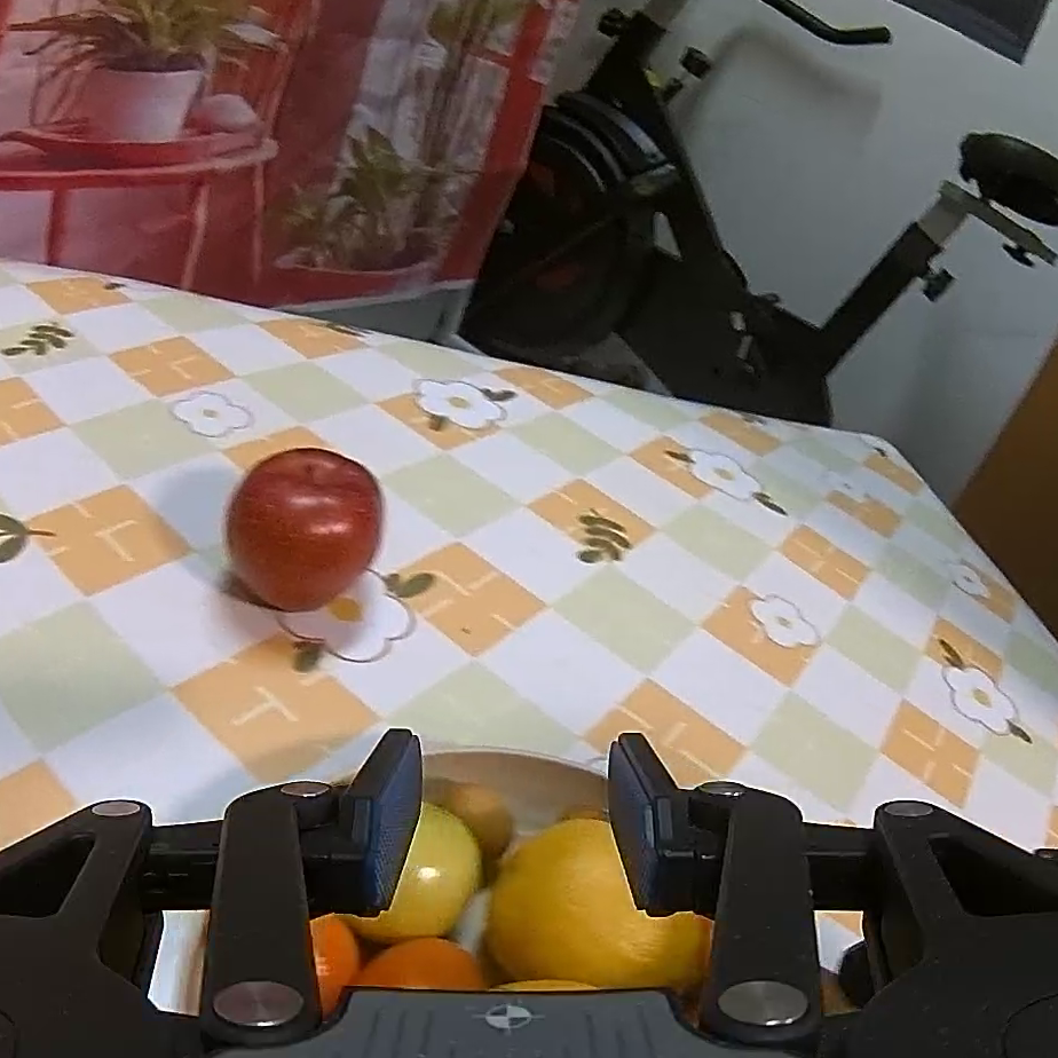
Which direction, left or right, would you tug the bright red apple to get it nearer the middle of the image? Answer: right
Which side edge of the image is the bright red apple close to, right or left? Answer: left
